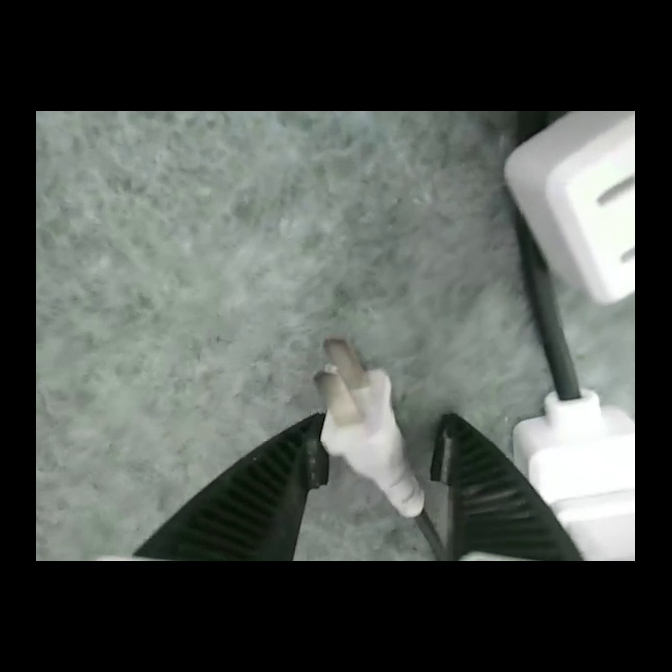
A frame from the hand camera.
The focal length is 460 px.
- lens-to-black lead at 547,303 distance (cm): 10.3
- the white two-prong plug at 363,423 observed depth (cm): 10.4
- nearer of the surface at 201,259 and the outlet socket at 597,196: outlet socket at 597,196
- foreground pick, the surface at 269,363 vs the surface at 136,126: surface at 136,126
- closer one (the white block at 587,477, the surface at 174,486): white block at 587,477
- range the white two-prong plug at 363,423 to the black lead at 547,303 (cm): 5.0
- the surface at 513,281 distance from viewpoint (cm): 10.4
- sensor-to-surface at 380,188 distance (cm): 9.7
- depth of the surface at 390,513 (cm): 13.9
